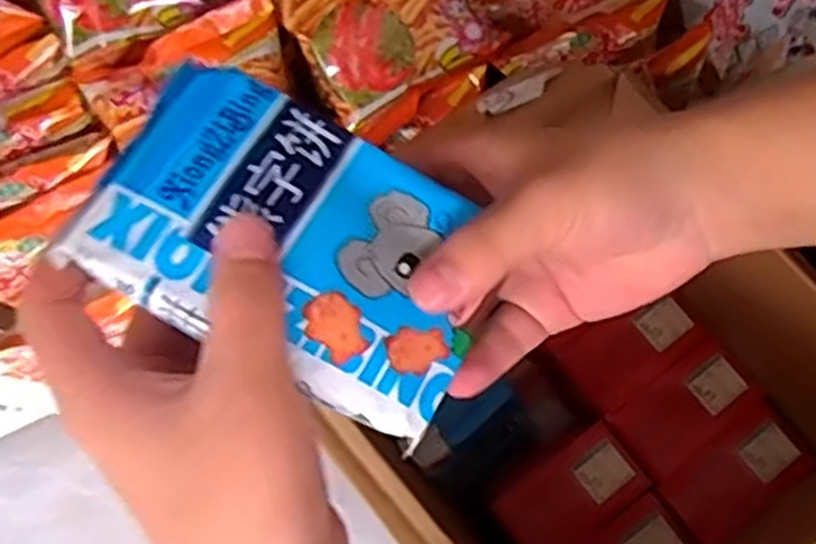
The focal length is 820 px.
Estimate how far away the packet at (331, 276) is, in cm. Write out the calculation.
Edges: (118, 156), (465, 354)
True size ≈ 14.2 cm
Size in pixels = √((465 - 118)² + (354 - 156)²) = 400 px
Distance = focal length × true size / size in pixels = 820 × 14.2 / 400 = 29.1 cm
